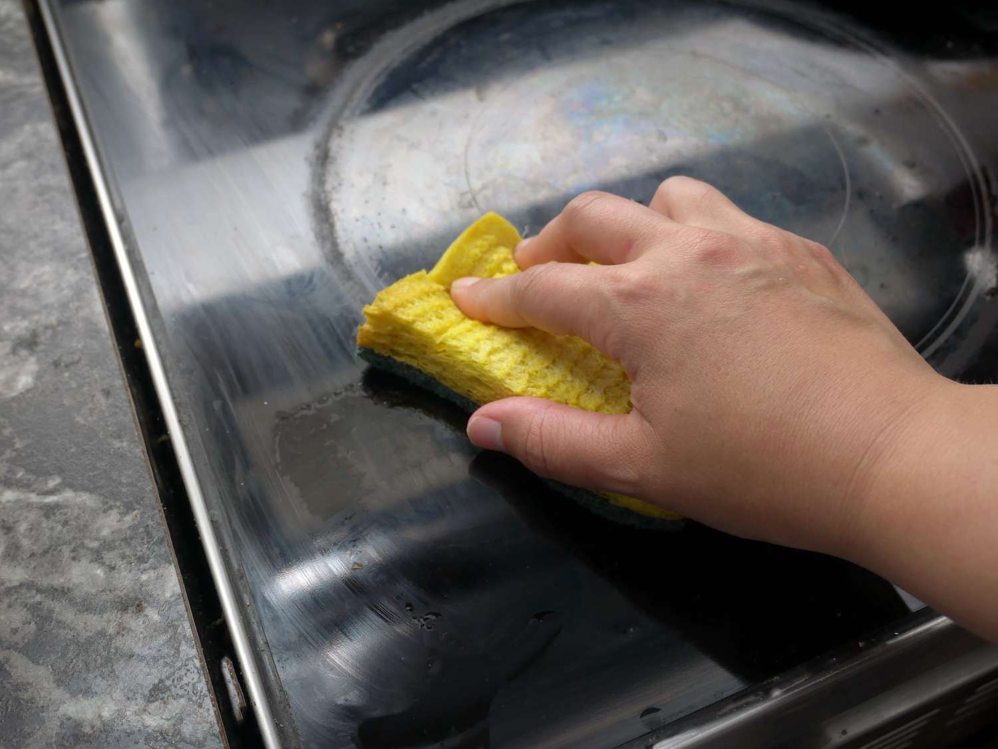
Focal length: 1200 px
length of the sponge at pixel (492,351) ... 105 millimeters.
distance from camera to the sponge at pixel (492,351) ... 345 millimeters.
